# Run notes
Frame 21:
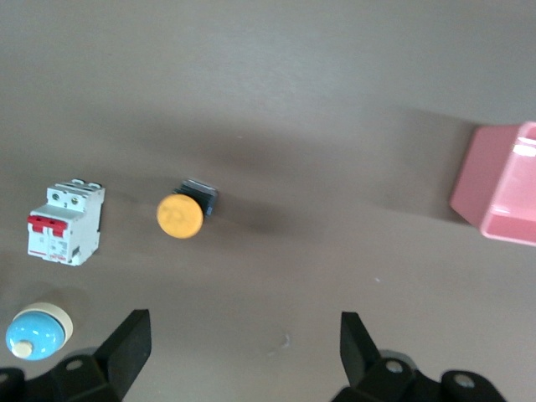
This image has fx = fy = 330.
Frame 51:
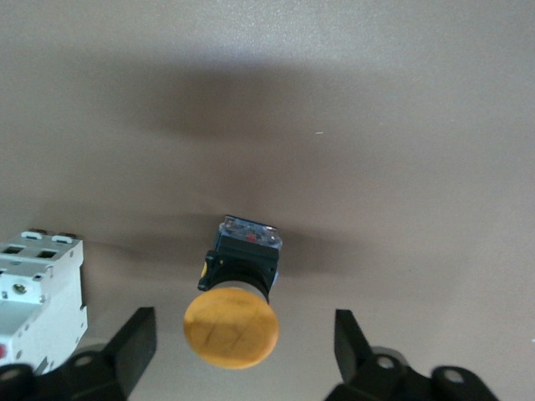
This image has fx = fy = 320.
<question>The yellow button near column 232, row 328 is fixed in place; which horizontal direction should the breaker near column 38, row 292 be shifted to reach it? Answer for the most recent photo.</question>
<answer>right</answer>
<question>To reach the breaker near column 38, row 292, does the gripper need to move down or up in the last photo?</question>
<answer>up</answer>
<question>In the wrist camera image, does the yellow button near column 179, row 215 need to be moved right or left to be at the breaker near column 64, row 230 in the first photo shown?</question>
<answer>left</answer>
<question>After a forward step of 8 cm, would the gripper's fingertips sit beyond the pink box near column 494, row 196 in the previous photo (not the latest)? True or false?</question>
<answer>false</answer>
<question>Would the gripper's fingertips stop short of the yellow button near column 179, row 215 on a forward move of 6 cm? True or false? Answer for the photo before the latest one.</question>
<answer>true</answer>
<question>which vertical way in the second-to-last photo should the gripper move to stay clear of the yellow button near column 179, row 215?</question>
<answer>down</answer>
